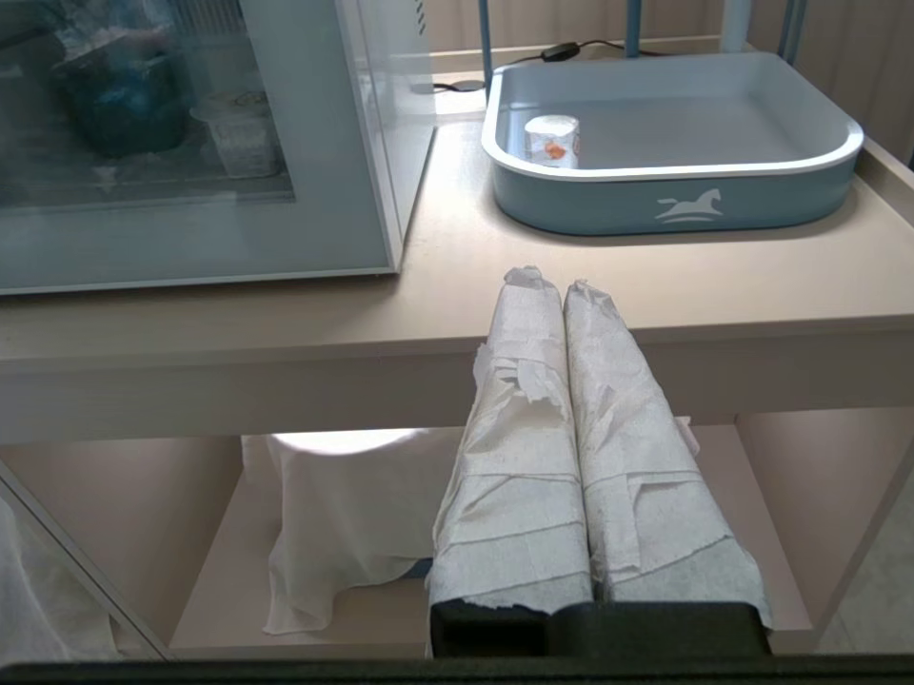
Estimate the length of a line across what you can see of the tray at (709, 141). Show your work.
Physical size ≈ 32.9 cm
Edges: (487, 153), (863, 134)
Size in pixels = √((863 − 487)² + (153 − 134)²) = 376 px
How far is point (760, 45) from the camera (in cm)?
96.2
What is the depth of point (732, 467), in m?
0.952
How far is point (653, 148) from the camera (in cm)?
68.3
